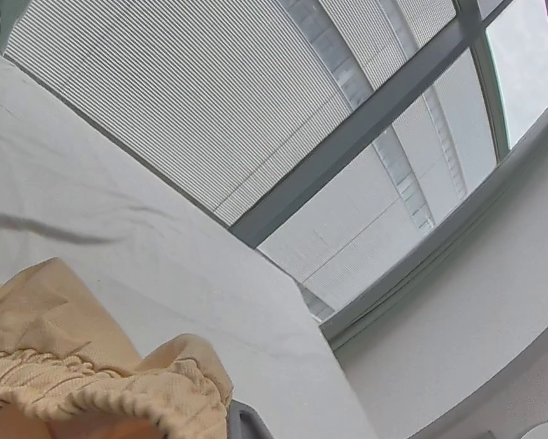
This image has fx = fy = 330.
4.8 metres: is the spot at pixel (398, 302) farther than that from the camera? True or false?
Answer: false
Pick the farther one: the spot at pixel (409, 387) or the spot at pixel (174, 322).
Answer: spot at pixel (409, 387)
I'd like the distance from the camera to the spot at pixel (450, 83). Use m. Number only.
Answer: 1.60
Depth estimate for the spot at pixel (18, 11), please. Use m. Number only.
Answer: 0.68
Depth-wise, the spot at pixel (451, 301) or the spot at pixel (240, 53): which comes first?
Answer: spot at pixel (240, 53)
How far is the spot at pixel (450, 83) to the spot at pixel (398, 302) in m? Number only.
Answer: 1.32
Tell me how far it is between the spot at pixel (174, 322) and the spot at pixel (409, 387). Use m. Number only.
Answer: 1.78
